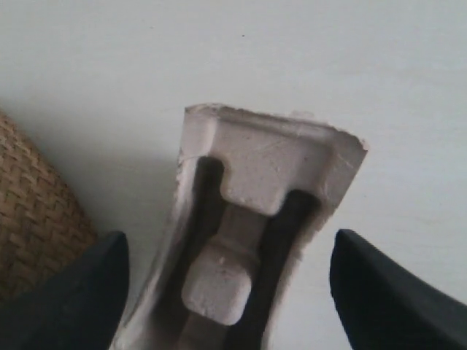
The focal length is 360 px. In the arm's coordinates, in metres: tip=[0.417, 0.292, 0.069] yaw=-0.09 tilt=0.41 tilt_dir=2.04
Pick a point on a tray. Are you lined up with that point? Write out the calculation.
Tray: at (255, 219)
Where the gripper would land: (244, 238)
Offset right in the picture ≈ 0.004 m
Offset up in the picture ≈ 0.008 m
Picture right, in the arm's axes = (cos(yaw), sin(yaw)) = (cos(-0.09), sin(-0.09)) = (0.996, -0.090)
Picture up, in the arm's axes = (-sin(yaw), cos(yaw)) = (0.090, 0.996)
Move = offset right × picture right + offset up × picture up = 0.004 × (0.996, -0.090) + 0.008 × (0.090, 0.996) = (0.005, 0.008) m
Target = tip + move = (0.417, 0.292) + (0.005, 0.008) = (0.422, 0.300) m
Length of the move = √(0.005² + 0.008²) = 0.009 m
Lined up (within 0.02 m)? 0.009 < 0.02, so yes
